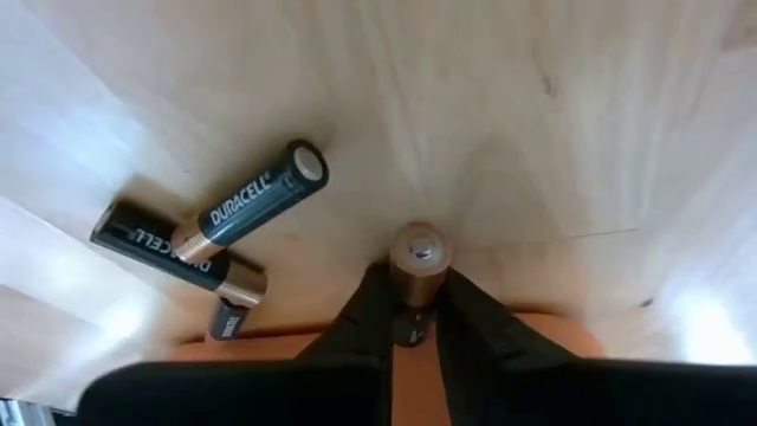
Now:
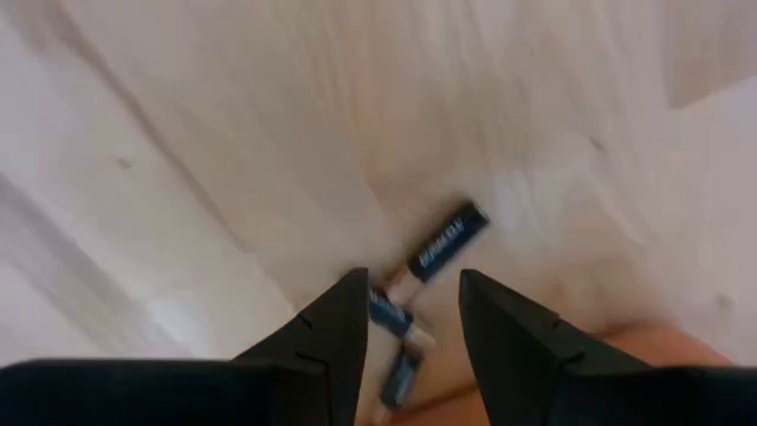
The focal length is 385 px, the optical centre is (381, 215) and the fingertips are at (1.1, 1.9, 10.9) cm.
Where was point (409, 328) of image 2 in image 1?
[226, 276]
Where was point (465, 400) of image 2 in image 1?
[304, 339]
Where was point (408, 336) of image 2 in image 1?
[223, 285]
